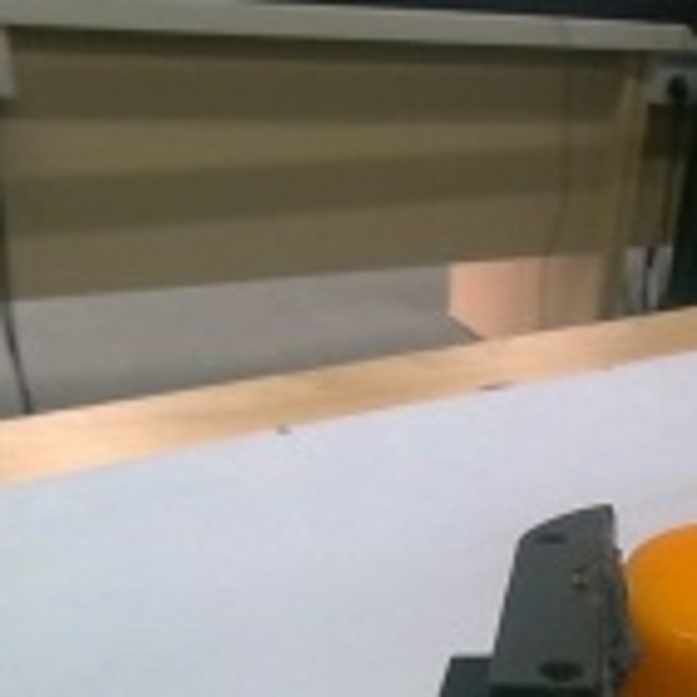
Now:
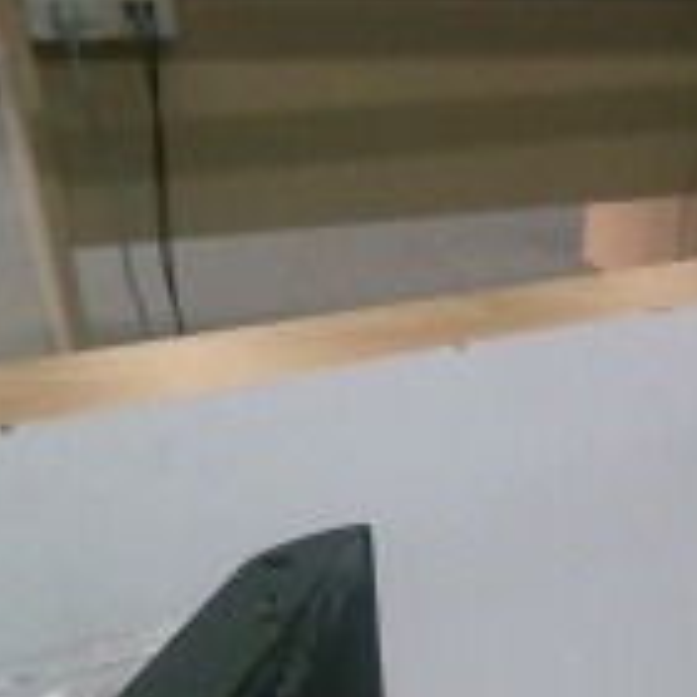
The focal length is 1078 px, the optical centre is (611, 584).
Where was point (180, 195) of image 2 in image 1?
[21, 256]
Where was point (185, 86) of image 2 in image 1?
[25, 146]
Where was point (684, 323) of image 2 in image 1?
[513, 403]
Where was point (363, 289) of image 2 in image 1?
[223, 347]
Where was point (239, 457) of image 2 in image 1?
[43, 554]
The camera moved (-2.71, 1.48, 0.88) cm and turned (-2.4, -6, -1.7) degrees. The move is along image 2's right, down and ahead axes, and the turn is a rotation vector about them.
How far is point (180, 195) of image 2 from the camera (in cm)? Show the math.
Same point in image 1: (21, 256)
Lens distortion: small
Without the rotation = (21, 256) rotated by (2.4, 6, 1.7) degrees = (163, 208)
Disparity in x = 163 − 180 = -17 px
Pixels from centre = 163 − 611 = -448 px
Depth = (focal length × move right − pixels from centre × move ahead) / disparity = (1078 × (-2.71) − (-448) × 0.88) / (-17) = (-2921.38 − (-394.24)) / (-17) = -2527.14 / (-17) = 148.7 cm
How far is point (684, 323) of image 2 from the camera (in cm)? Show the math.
Same point in image 1: (513, 403)
Lens distortion: small
Without the rotation = (513, 403) rotated by (2.4, 6, 1.7) degrees = (632, 356)
Disparity in x = 632 − 684 = -52 px
Pixels from centre = 632 − 611 = 21 px
Depth = (focal length × move right − pixels from centre × move ahead) / disparity = (1078 × (-2.71) − 21 × 0.88) / (-52) = (-2921.38 − 18.48) / (-52) = -2939.86 / (-52) = 56.5 cm
